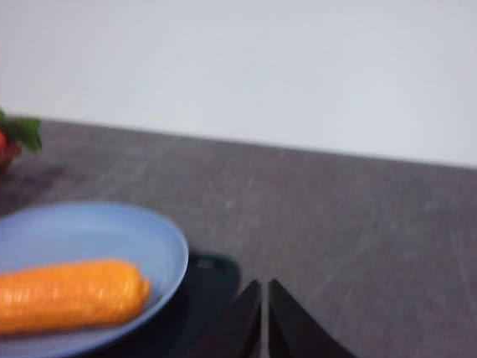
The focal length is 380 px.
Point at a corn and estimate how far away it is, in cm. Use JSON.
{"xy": [64, 295], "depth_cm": 25.9}
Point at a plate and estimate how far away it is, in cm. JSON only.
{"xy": [115, 230], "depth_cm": 38.9}
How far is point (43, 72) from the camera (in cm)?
74.1
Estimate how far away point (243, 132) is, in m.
0.747
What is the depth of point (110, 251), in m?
0.367
